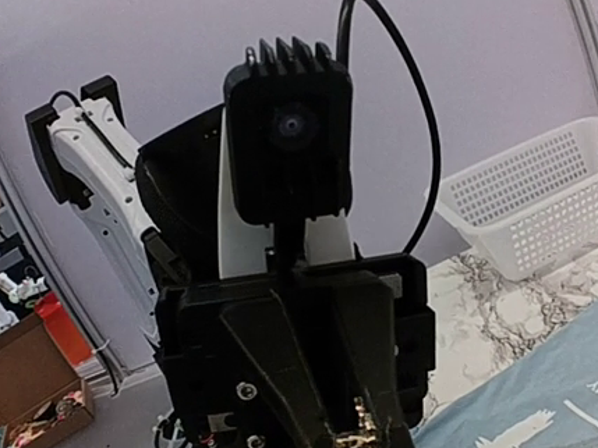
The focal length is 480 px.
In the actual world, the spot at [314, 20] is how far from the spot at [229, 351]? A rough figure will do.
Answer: Approximately 65 centimeters
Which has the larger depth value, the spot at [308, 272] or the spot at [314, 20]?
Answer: The spot at [314, 20]
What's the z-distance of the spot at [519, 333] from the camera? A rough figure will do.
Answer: Approximately 49 centimeters
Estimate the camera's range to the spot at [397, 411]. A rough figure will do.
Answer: Approximately 11 centimeters
